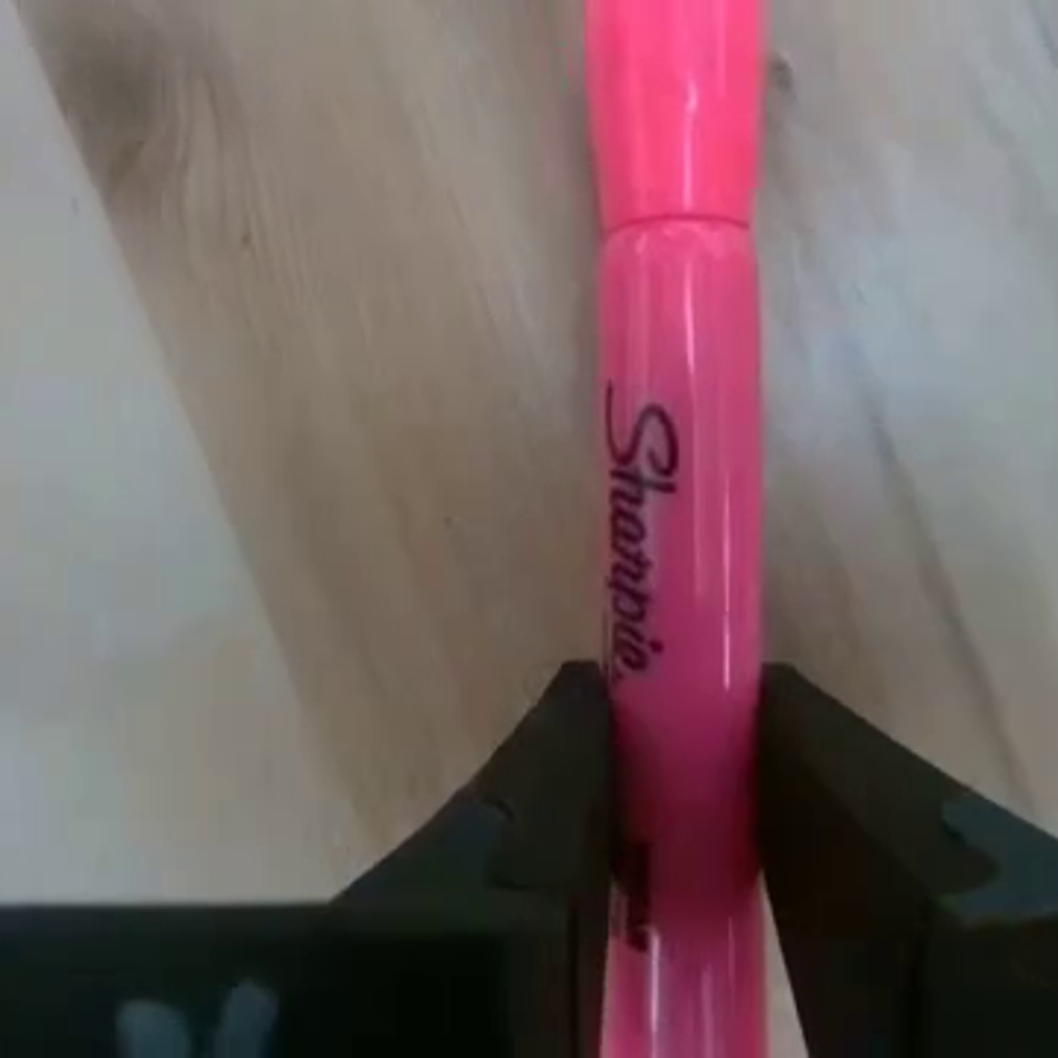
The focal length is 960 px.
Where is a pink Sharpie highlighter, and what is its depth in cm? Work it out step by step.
Pixel: (674, 45)
Endpoints: (609, 529), (759, 528)
Span in the image = √((759 − 609)² + (529 − 528)²) = 150 px
Real span ≈ 1.4 cm
Depth = focal length × real span ÷ span in the image = 960 × 1.4 ÷ 150 = 9.0 cm
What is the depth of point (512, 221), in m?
0.11
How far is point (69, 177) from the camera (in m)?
0.11
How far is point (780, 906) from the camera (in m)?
0.09
